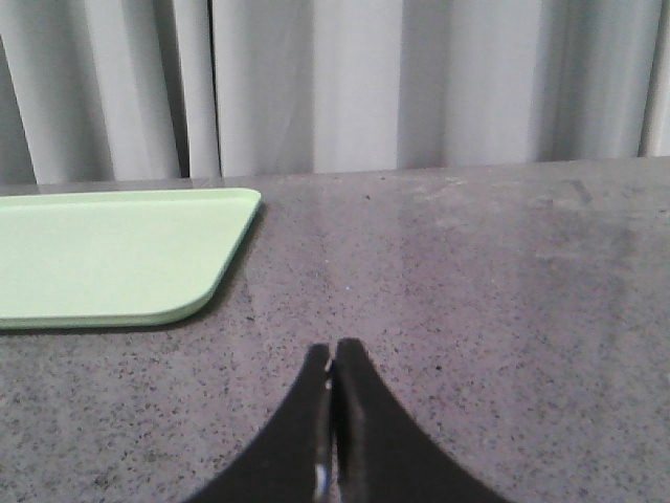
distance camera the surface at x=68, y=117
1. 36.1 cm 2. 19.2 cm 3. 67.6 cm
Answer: 3
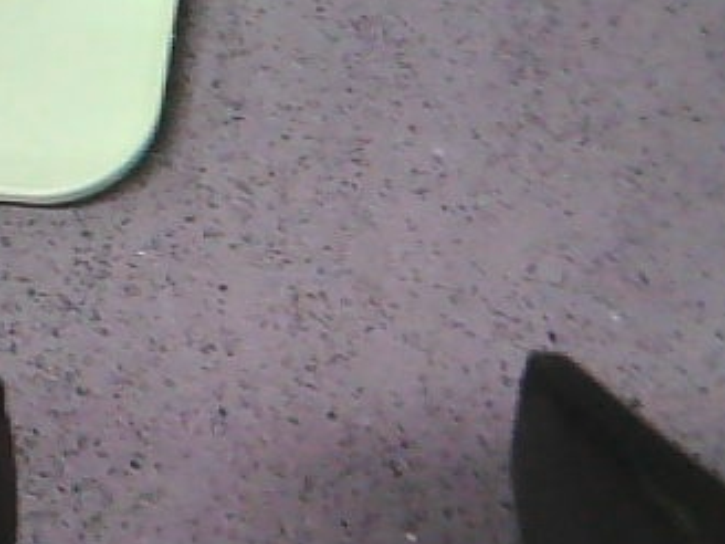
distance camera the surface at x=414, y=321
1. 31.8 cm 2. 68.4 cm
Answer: 1
